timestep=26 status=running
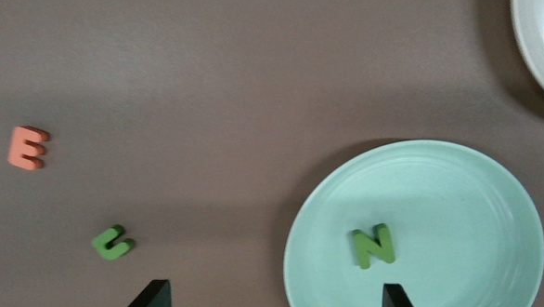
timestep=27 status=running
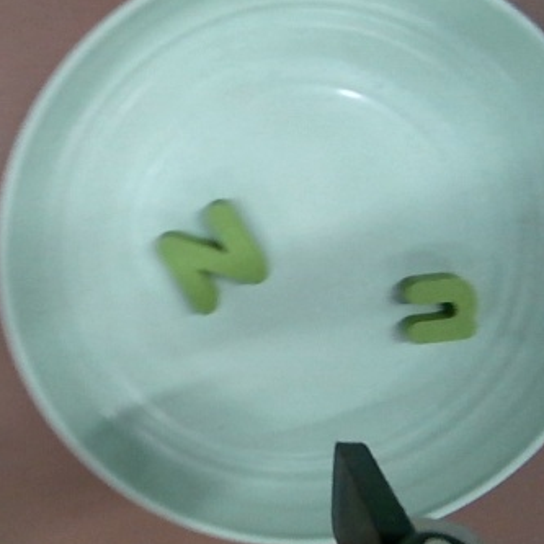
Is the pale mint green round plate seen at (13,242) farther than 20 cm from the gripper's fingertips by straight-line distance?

No

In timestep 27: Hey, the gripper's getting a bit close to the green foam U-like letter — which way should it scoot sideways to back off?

Left

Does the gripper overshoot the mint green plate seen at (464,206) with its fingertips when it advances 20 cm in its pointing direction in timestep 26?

Yes

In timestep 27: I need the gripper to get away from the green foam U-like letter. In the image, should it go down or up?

Down

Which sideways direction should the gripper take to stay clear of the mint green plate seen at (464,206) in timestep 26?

Left

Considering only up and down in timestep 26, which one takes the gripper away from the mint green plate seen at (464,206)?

Down

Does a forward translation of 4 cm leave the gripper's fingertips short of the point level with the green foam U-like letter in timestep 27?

Yes

